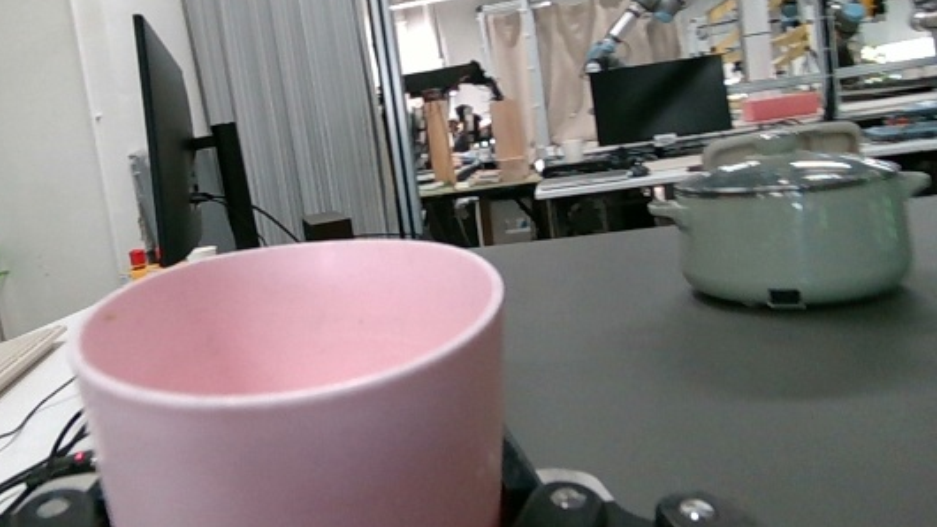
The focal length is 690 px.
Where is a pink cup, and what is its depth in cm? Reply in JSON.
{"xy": [294, 400], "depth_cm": 7.8}
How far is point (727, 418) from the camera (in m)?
0.54
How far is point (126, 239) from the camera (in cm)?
239.8
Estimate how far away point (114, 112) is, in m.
2.35
